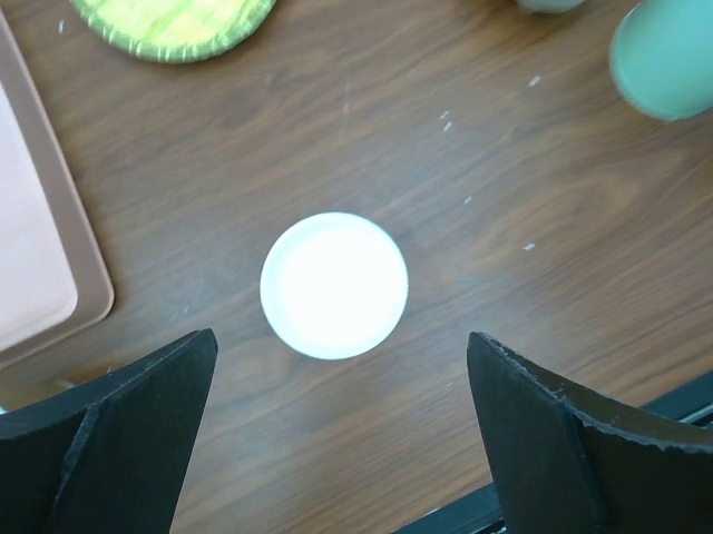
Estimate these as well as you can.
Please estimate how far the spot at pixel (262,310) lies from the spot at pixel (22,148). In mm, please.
211 mm.
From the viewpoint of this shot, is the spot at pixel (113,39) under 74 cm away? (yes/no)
Yes.
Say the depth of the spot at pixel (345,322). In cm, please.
26.4 cm.
